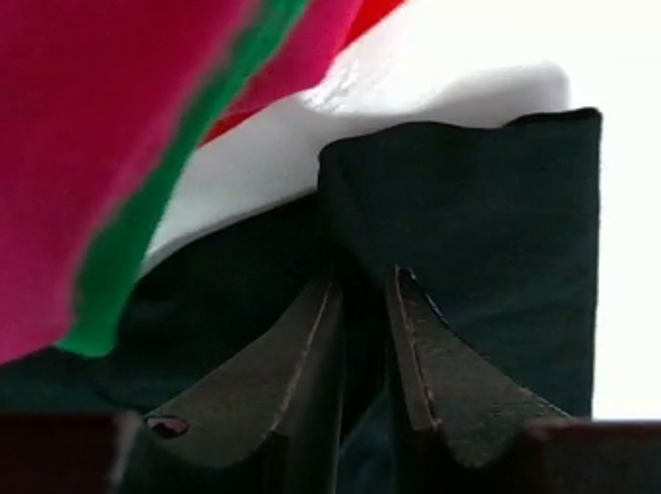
Operator: Could you estimate how far the surface at (119, 467) is from the camera? Roughly is fine. Don't use digits.
Robot: Four centimetres
Operator: Tell me the distance from the viewpoint to the surface at (454, 293). Roughly is fine. Don't use digits.
Robot: Seventeen centimetres
Operator: Camera distance of the surface at (508, 206)? Roughly is fine. Don't use digits.
Robot: Sixteen centimetres
Operator: Tell me the distance between the surface at (454, 293) and the surface at (508, 206). Roughly is fine. Don't use digits.
Robot: Two centimetres
Operator: How far is the surface at (322, 123) from where the picture was taken? Roughly is fine. Don't use digits.
Robot: Fifteen centimetres
